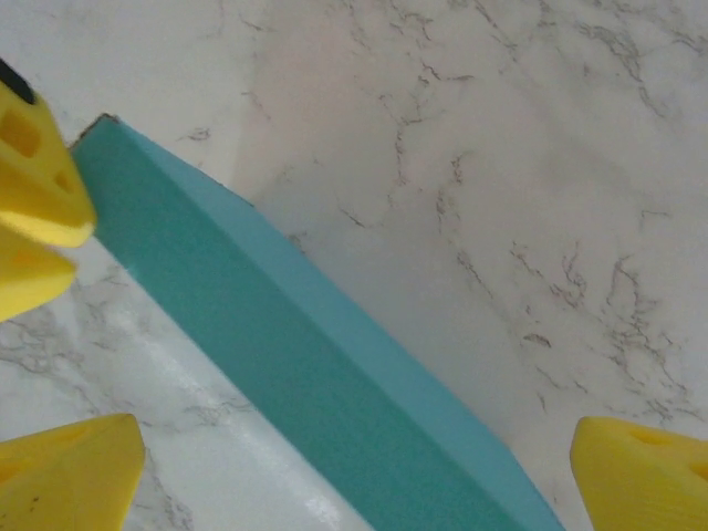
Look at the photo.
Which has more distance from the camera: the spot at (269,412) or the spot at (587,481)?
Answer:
The spot at (269,412).
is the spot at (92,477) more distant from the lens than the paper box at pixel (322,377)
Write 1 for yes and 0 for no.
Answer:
0
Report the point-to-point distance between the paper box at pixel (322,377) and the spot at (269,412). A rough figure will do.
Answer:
18 mm.
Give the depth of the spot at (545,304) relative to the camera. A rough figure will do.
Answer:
233 mm.
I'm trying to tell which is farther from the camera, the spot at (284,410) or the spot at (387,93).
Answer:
The spot at (387,93).
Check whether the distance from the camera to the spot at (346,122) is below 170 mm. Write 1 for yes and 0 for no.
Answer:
0
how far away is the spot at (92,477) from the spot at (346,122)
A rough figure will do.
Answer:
212 mm.
